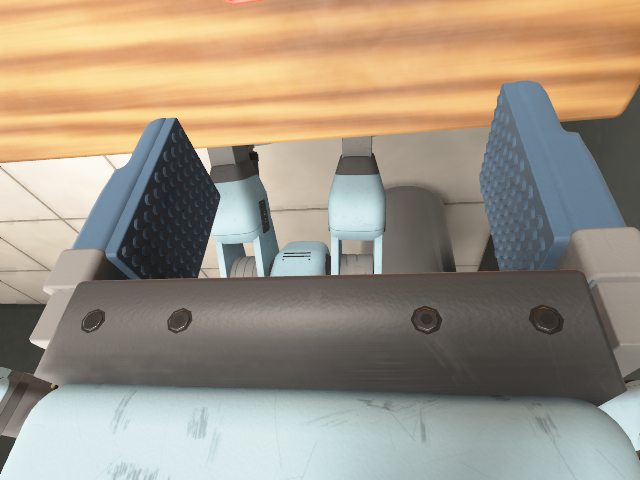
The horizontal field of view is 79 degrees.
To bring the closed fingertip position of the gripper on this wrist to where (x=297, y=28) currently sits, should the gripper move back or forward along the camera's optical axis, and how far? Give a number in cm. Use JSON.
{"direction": "forward", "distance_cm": 26.1}

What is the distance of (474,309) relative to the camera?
62 mm

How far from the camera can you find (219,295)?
72mm

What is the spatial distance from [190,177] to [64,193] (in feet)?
7.676

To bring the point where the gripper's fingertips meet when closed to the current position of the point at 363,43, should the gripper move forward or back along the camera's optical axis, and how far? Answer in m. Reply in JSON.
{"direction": "forward", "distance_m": 0.268}

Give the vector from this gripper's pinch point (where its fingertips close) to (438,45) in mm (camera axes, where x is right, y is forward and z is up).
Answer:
(115, 264, 167)

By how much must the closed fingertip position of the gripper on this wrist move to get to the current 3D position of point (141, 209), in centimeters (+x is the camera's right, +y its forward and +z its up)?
(-5.2, -2.6, -2.2)

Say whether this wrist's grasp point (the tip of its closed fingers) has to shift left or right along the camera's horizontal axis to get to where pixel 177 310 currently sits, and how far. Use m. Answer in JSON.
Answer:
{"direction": "left", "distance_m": 0.031}

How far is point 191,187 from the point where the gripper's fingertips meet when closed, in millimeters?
49

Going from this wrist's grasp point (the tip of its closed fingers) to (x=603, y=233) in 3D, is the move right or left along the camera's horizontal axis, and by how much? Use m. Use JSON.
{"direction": "right", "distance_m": 0.047}

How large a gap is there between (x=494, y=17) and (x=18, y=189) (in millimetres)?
2446

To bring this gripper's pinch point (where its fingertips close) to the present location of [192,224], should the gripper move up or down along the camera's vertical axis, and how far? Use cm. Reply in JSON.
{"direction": "down", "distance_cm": 2.5}

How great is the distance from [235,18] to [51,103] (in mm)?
285

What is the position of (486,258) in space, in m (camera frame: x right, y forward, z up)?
(0.919, 2.132, -0.102)

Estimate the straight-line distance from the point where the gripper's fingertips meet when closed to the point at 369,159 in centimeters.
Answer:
79.2

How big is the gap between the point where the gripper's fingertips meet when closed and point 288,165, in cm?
164.3

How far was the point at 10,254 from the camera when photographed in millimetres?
2700

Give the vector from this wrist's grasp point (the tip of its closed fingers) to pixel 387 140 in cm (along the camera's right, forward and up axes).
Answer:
(26.9, 144.1, 37.4)

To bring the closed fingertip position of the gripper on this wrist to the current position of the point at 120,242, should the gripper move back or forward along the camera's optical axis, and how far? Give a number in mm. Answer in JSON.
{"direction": "back", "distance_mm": 34}

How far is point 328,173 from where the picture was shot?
1758 mm
